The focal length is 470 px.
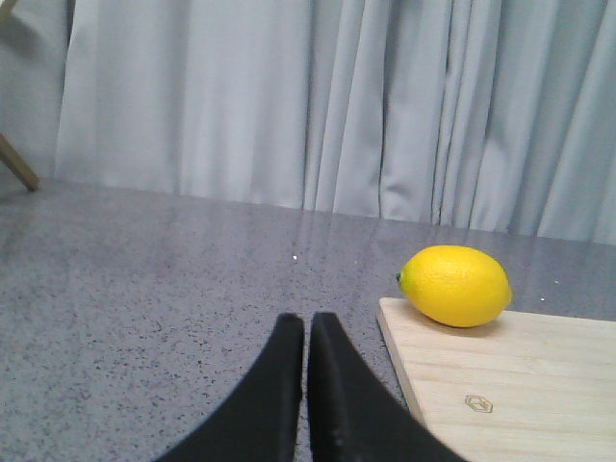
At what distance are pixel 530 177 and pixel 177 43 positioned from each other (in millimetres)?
569

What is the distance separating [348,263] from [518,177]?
0.35 m

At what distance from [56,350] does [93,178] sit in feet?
1.41

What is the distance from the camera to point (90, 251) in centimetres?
48.5

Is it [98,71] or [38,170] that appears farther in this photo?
[38,170]

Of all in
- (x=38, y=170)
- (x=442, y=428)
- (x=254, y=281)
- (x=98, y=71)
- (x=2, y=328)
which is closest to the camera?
(x=442, y=428)

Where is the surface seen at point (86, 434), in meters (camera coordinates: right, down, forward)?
(-0.120, 0.121, 0.259)

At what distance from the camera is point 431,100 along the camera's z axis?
2.246 feet

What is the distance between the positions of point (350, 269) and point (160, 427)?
0.972 ft

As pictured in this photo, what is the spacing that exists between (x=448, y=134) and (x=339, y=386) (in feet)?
2.19

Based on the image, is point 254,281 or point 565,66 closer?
point 254,281

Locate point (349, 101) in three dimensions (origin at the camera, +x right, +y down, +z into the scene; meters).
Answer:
(0.059, -0.158, 0.681)

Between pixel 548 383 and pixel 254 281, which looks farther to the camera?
pixel 254 281

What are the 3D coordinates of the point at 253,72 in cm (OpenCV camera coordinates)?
(-7.8, -19.6, 67.1)

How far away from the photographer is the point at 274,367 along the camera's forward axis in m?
0.09

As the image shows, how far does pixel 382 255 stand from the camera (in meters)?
0.59

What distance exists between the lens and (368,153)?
0.71 meters

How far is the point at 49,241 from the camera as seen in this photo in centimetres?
49.8

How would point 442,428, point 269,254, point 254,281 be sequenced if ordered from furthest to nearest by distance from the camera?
point 269,254
point 254,281
point 442,428

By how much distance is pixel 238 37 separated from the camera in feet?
2.19

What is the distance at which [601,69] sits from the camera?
2.240ft

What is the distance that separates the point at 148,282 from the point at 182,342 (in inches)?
4.15

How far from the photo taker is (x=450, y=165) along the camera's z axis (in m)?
0.71
